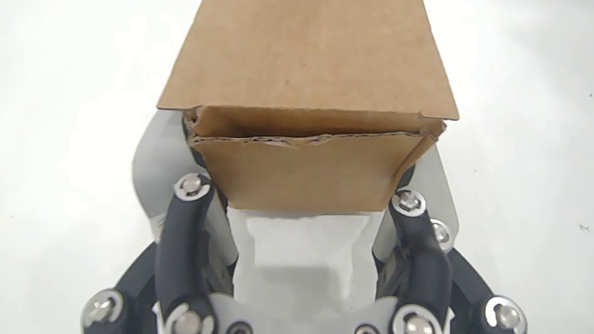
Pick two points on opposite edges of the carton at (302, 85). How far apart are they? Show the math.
True size ~ 7.9 cm
Edge pixels: (167, 81), (451, 91)
Apparent size = sqrt((451 - 167)**2 + (91 - 81)**2) = 284 px
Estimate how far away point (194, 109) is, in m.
0.082
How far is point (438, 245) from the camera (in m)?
0.076
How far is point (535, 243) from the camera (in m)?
0.151
